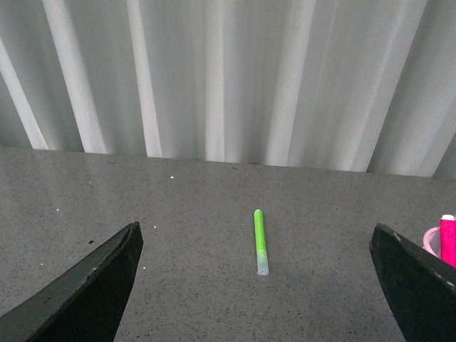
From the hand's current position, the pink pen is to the right.
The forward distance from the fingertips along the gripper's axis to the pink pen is 0.201 metres.
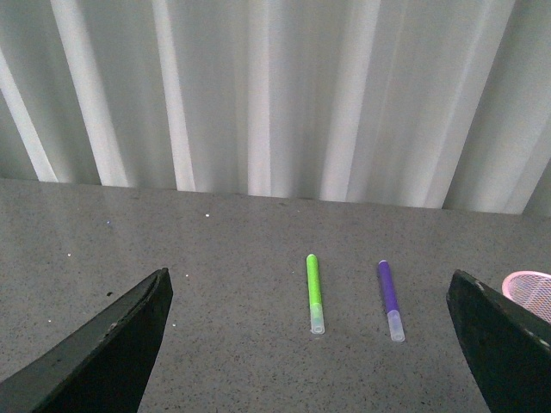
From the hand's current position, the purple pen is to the right.
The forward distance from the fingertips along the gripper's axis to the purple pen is 0.278 metres.
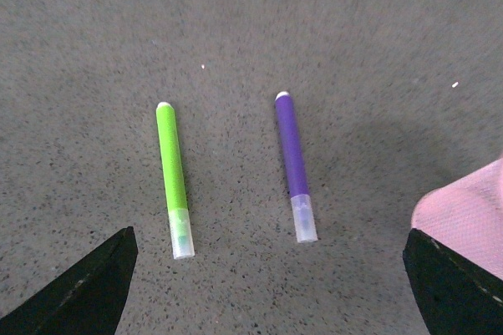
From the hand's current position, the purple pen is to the right.
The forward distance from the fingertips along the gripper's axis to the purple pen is 0.162 metres.
